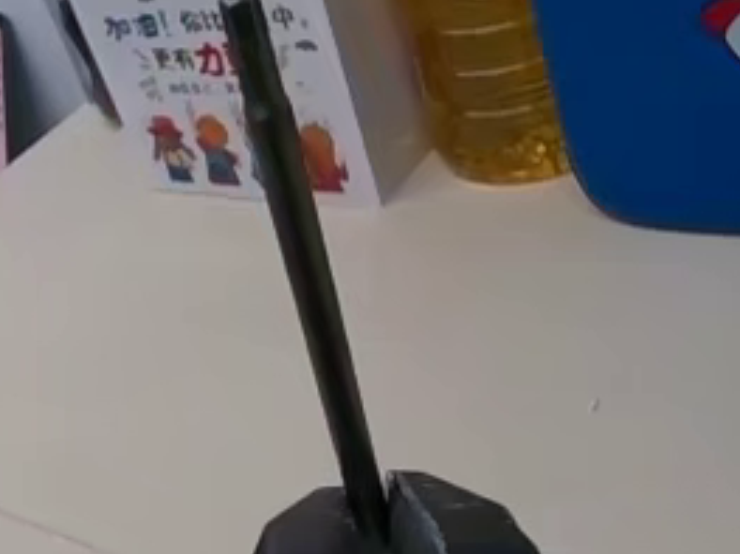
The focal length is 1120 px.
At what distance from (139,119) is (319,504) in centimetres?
57.6

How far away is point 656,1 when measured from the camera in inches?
17.01

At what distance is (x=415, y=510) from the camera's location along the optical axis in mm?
85

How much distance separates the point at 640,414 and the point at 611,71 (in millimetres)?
139

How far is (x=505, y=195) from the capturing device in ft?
1.83

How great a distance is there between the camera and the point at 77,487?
0.46 m

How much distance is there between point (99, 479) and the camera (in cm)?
46.1

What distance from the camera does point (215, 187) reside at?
2.109 feet

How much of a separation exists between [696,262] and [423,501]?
0.41 metres

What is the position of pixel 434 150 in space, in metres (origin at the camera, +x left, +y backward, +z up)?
(-0.033, -0.609, 0.065)

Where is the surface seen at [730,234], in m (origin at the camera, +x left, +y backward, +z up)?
(-0.148, -0.481, 0.015)

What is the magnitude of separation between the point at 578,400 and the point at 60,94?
627 mm

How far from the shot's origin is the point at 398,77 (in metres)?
0.57

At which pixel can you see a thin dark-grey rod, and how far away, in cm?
(302,265), 9.0 cm

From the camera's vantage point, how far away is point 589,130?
48.1 cm
